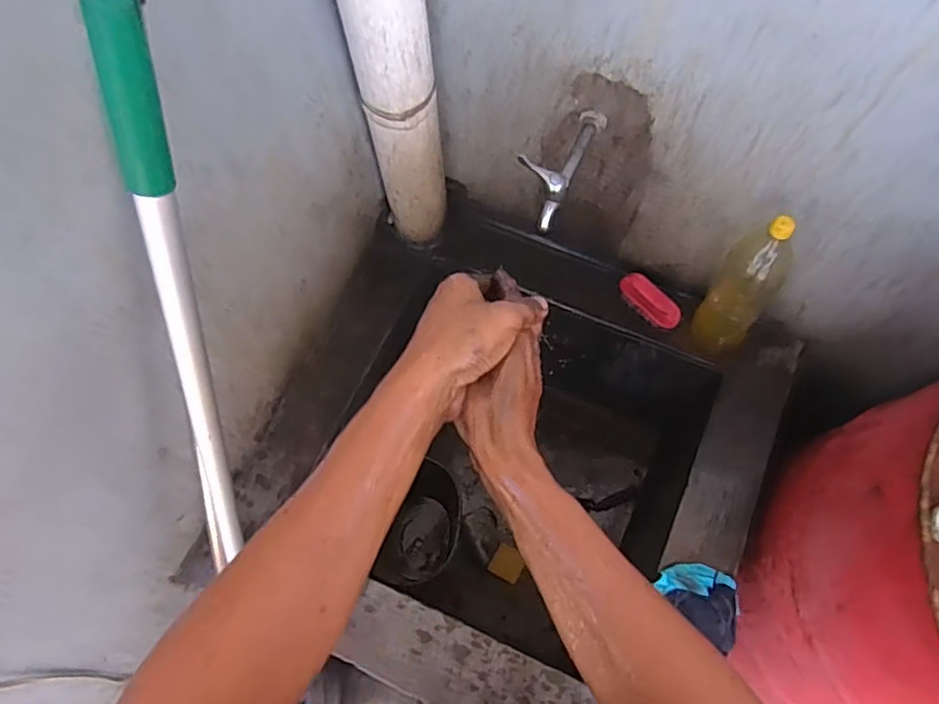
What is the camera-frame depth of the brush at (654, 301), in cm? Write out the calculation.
Edges: (622, 278), (677, 326)
True size across the view ≈ 13.5 cm
Size in the image = √((677 - 622)² + (326 - 278)²) = 73 px
Focal length ≈ 620 px
Distance from the camera = focal length × true size / size in the image = 620 × 13.5 / 73 = 114.7 cm
